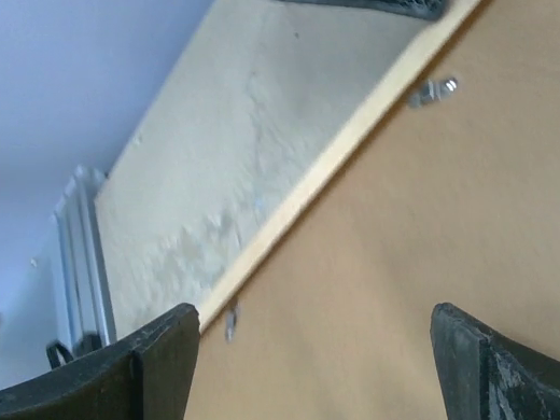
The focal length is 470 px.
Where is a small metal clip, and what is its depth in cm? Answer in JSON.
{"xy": [433, 92], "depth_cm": 21.2}
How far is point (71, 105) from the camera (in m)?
0.447
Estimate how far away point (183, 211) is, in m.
0.352
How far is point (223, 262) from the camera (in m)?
0.306
